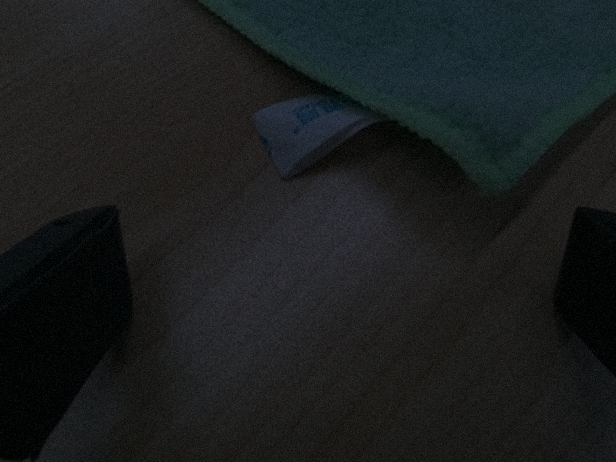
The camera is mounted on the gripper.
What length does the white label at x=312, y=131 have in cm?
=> 2.6
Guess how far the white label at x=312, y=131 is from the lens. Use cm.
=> 10.8
